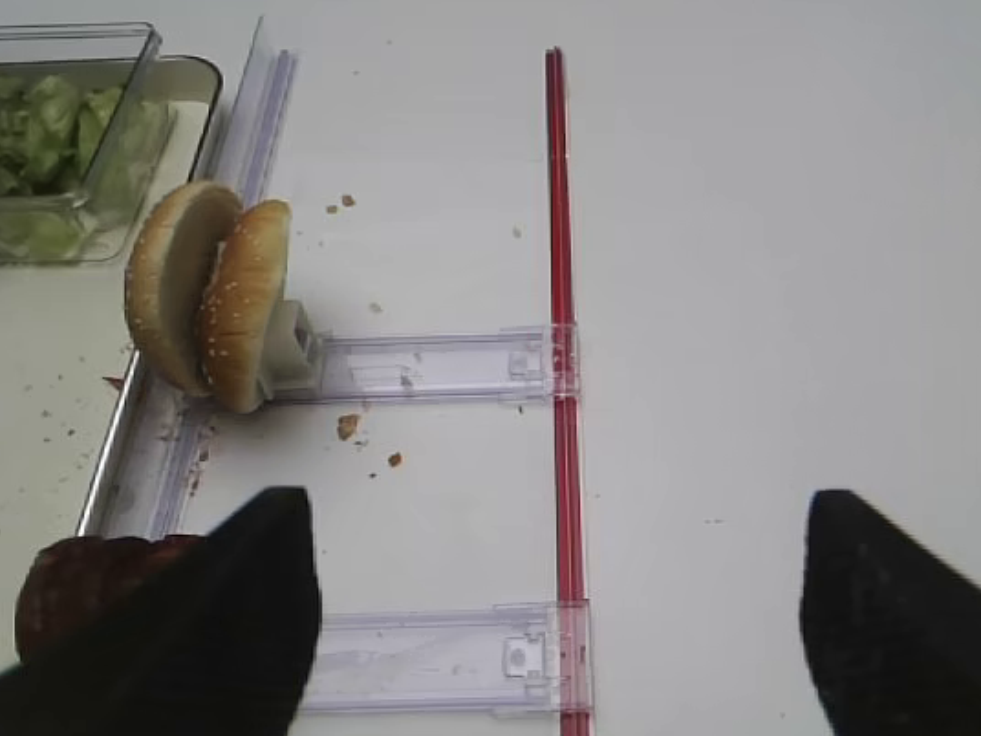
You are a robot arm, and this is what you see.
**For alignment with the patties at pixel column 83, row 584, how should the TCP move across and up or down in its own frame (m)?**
Shift 0.153 m left and 0.114 m down.

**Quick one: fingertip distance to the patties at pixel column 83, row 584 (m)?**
About 0.236 m straight-line.

